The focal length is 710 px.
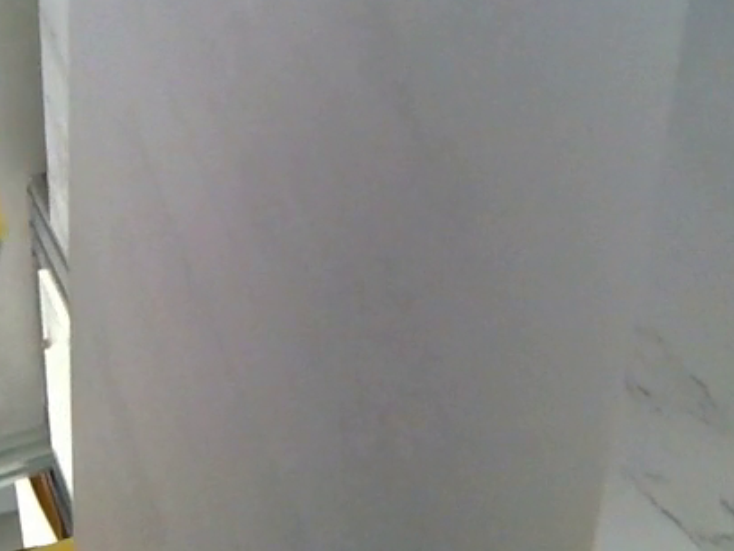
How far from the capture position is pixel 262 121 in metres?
0.051

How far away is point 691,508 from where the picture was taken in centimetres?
11.6

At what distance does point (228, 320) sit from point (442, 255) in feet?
0.054

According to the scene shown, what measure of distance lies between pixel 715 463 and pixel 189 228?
0.094 metres

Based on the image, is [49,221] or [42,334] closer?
[49,221]

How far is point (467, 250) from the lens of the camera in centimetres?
5.2

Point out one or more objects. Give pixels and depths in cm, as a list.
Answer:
- sheet (365, 306): 5.1 cm

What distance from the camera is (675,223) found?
4.27 inches

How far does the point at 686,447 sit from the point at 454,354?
7.9 cm

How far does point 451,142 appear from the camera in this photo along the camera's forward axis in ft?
0.166

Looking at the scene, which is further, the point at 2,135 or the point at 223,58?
the point at 2,135

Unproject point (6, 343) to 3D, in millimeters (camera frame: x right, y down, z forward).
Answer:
(-303, 57, 568)

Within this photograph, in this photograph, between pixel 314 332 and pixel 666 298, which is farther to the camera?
pixel 666 298

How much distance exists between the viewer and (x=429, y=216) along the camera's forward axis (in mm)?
51

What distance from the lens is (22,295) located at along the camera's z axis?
1.798 feet

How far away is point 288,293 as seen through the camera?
0.052 metres

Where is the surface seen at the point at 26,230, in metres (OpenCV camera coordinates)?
(-0.258, -0.034, 0.515)

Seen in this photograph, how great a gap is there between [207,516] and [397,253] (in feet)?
0.083
